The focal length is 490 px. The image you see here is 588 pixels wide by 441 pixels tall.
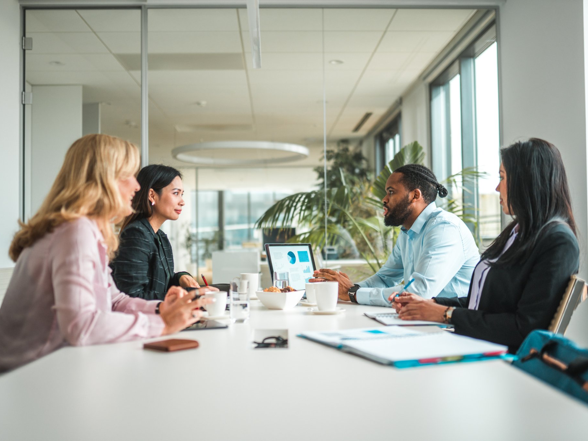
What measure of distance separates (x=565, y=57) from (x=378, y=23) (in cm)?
160

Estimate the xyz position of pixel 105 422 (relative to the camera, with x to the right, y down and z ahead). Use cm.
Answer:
(-29, 31, 75)

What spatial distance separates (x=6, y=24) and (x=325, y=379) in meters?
3.96

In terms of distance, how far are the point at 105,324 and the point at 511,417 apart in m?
0.92

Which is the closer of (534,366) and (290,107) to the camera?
(534,366)

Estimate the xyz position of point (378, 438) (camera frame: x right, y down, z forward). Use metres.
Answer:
(0.12, 0.31, 0.70)

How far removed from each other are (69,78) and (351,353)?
3.81 m

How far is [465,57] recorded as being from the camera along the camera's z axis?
15.1 feet

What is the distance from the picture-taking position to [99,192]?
4.44ft

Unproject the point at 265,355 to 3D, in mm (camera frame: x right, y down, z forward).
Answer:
(-66, 313, 1137)

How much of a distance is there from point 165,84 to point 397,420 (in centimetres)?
391

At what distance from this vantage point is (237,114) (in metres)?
4.39

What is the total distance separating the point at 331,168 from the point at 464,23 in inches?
66.1

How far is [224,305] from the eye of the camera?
1.67m

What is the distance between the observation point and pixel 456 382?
0.90 meters

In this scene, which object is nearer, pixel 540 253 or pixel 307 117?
pixel 540 253

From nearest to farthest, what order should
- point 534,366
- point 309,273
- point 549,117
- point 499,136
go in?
point 534,366
point 309,273
point 549,117
point 499,136

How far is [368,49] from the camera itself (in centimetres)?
446

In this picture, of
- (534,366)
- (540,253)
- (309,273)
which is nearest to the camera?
(534,366)

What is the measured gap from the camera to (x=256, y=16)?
8.21 ft

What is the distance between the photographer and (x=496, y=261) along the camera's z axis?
165cm

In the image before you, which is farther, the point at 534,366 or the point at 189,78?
the point at 189,78

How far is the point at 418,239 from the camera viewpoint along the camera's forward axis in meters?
2.49
